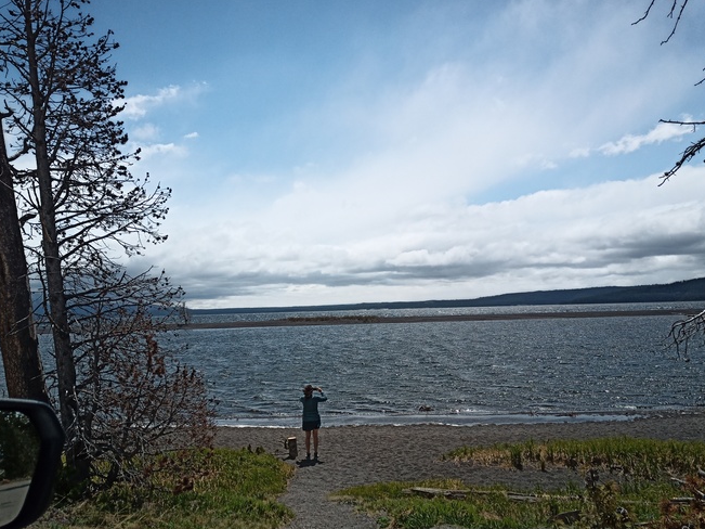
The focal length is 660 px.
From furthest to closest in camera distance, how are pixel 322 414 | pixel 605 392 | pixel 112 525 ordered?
pixel 605 392 > pixel 322 414 > pixel 112 525

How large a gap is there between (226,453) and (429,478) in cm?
560

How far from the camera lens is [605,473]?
17.0 meters

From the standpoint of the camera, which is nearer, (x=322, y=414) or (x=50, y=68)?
(x=50, y=68)

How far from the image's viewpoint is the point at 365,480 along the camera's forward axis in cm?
1631

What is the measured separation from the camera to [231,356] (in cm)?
7617

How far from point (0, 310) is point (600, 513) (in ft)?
30.0

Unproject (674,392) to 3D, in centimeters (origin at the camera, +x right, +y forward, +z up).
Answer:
(2003, 4082, -800)

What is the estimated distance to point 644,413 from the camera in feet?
110

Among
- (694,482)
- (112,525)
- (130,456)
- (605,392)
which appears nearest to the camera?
(694,482)

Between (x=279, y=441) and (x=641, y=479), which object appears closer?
(x=641, y=479)

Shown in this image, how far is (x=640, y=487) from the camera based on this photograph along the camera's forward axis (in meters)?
14.5

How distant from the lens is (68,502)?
36.6 ft

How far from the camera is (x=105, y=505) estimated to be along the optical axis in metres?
11.1

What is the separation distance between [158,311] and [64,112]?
379 cm

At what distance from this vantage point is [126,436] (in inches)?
475

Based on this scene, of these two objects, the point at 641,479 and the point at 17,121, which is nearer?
the point at 17,121

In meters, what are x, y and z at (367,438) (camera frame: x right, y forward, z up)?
(0.57, 24.69, -6.55)

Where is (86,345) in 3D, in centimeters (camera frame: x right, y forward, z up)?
(-482, 1194, -146)

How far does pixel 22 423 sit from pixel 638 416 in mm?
33965

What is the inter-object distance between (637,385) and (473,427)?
71.0ft

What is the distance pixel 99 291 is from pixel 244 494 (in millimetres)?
4833

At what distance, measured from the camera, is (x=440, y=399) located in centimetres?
4052
